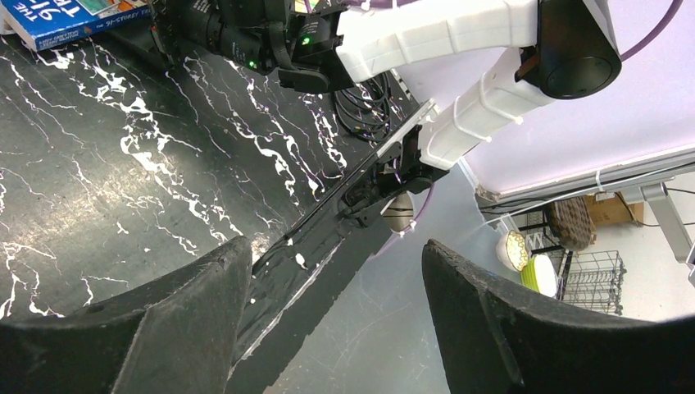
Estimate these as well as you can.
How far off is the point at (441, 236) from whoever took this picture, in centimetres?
Roughly 73.7 cm.
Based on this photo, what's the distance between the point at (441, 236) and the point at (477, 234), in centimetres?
That's roughly 13.9 cm.
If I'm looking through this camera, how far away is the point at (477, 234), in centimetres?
I'd estimate 82.3 cm.
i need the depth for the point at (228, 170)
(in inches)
About 18.8 in.
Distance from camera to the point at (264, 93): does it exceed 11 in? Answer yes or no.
Yes.
